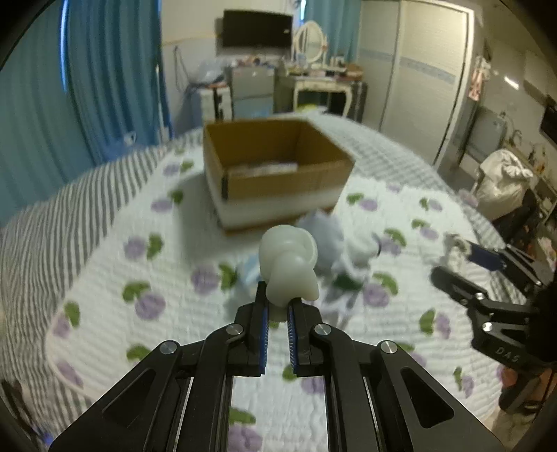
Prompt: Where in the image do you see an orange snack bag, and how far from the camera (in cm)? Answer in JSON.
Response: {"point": null, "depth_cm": null}

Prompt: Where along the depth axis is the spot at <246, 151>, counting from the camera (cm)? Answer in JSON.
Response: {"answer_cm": 42.0}

